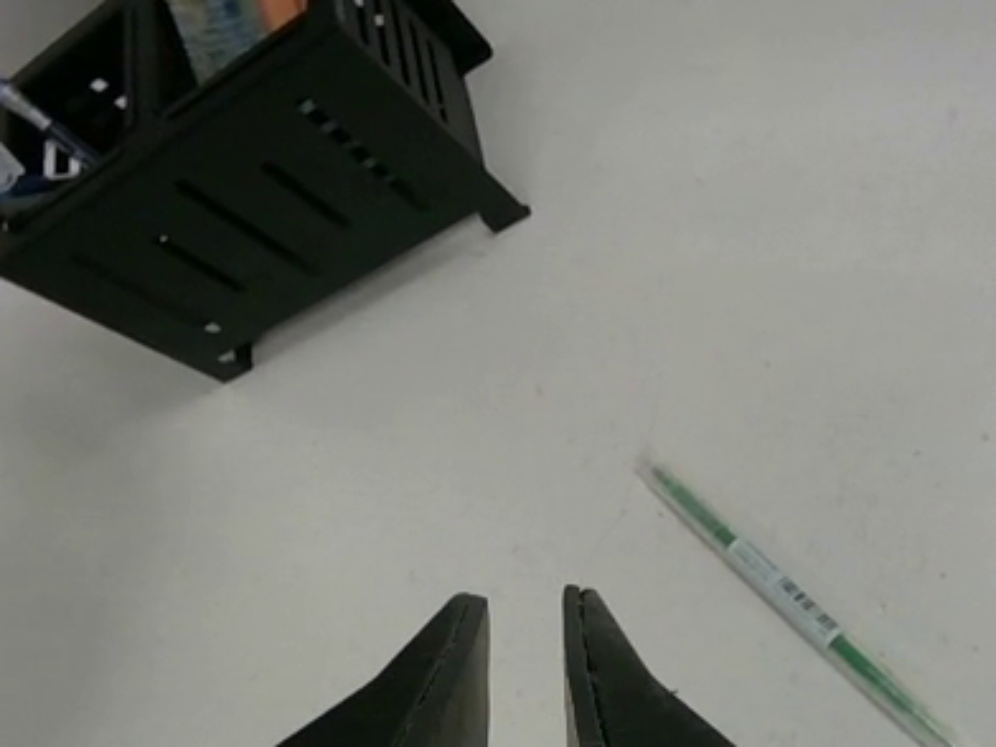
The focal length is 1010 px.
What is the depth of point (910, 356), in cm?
34.2
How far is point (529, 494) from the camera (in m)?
0.40
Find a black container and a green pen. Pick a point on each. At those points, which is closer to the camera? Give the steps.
Black container: at (260, 189), depth ≈ 39.7 cm
Green pen: at (740, 552), depth ≈ 34.6 cm
Depths: 34.6 < 39.7
Closer to the camera: green pen
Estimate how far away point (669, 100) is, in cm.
42.5
